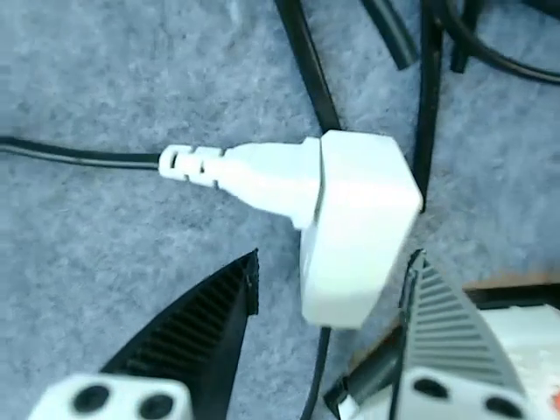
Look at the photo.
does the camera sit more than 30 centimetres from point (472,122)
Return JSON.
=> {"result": false}
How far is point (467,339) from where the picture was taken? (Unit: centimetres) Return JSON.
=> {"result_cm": 8.7}
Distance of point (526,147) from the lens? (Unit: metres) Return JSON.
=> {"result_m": 0.118}
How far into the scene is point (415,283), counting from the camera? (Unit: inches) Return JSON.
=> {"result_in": 4.2}
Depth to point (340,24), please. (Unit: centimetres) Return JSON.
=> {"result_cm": 9.8}
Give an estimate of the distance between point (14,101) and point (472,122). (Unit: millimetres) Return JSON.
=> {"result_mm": 123}
